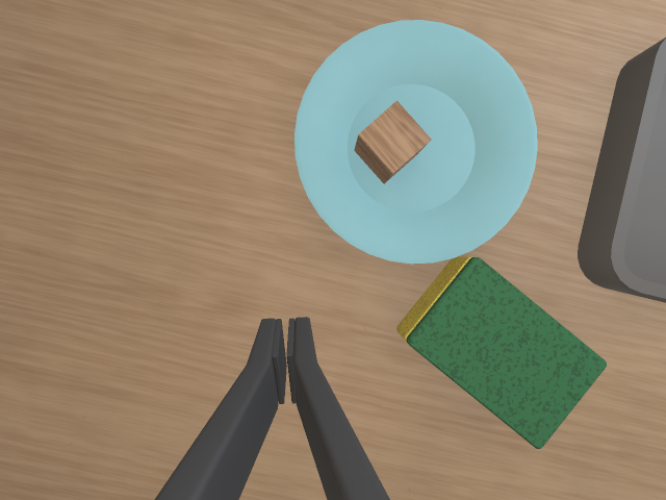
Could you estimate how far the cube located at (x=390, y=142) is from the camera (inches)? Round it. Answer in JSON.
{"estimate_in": 7}
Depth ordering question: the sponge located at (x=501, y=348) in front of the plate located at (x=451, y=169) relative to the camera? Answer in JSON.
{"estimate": true}
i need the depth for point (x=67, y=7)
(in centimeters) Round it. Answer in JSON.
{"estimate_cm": 21}
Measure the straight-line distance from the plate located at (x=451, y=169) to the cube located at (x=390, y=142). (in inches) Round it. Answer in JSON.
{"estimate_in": 2}
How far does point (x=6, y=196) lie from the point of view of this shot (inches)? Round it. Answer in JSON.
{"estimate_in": 8}
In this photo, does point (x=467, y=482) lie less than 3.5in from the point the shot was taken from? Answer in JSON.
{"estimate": false}
